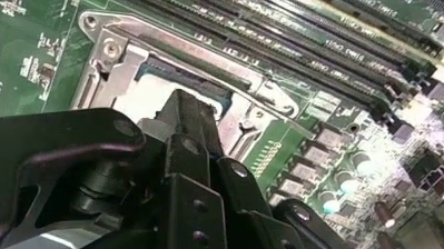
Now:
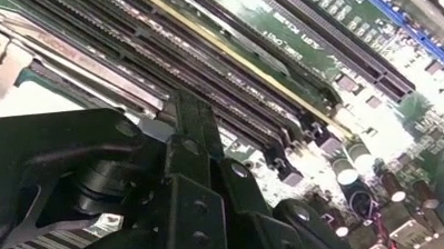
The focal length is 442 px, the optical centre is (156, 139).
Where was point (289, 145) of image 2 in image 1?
[396, 98]
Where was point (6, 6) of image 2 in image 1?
[121, 11]
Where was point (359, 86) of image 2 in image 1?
out of view
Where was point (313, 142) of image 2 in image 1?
[420, 93]
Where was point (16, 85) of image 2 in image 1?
[136, 79]
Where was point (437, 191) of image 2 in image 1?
out of view
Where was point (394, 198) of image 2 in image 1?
out of view
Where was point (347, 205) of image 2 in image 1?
out of view
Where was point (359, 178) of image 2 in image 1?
out of view
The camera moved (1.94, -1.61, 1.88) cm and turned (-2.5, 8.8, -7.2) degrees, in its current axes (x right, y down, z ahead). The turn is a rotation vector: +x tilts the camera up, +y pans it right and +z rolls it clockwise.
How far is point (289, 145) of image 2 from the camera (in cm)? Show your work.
Same point in image 1: (396, 98)
Lens distortion: small
With the camera's turn undone = (396, 98) rotated by (2.5, -8.8, 7.2) degrees = (319, 106)
Parallax in y = 106 - 145 = -39 px
Pixels from centre = 106 - 139 = -33 px
Depth = (focal length * move down - pixels from centre * move ahead) / parallax = (442 * (-1.61) - (-33) * 1.88) / (-39) = (-711.62 - (-62.04)) / (-39) = -649.58 / (-39) = 16.7 cm
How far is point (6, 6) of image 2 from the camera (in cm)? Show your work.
Same point in image 1: (121, 11)
Lens distortion: small
With the camera's turn undone = (121, 11) rotated by (2.5, -8.8, 7.2) degrees = (69, -21)
Parallax in x = 69 - 6 = 63 px
Pixels from centre = 69 - 156 = -87 px
Depth = (focal length * move right - pixels from centre * move ahead) / parallax = (442 * 1.94 - (-87) * 1.88) / 63 = (857.48 - (-163.56)) / 63 = 1021.04 / 63 = 16.2 cm
